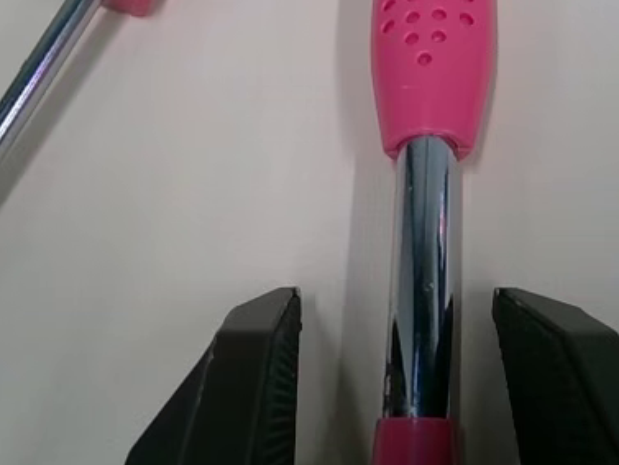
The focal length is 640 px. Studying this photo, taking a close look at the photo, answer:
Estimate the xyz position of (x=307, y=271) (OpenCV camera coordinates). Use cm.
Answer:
(0.0, 0.6, 10.5)

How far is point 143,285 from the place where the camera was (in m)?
0.109

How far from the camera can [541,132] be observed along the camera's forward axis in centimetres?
10.8

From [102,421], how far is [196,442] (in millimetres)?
44

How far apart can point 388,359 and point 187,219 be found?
4.5 cm

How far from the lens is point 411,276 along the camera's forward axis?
9.0 centimetres

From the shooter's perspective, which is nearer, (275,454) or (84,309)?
(275,454)

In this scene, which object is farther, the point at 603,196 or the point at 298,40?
the point at 298,40

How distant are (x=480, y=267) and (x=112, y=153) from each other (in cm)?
6.9

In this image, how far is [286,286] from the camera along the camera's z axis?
3.84 inches

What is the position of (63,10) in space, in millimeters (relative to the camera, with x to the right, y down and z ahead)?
(-45, -41, 122)

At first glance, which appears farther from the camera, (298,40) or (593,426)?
(298,40)

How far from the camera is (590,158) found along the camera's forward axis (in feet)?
0.343

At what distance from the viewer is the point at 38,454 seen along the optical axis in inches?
3.95

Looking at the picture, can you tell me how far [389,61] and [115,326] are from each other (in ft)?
0.202

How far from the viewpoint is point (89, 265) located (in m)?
0.111

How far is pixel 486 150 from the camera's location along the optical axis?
0.355 ft

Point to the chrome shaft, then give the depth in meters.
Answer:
(424,237), 0.092 meters
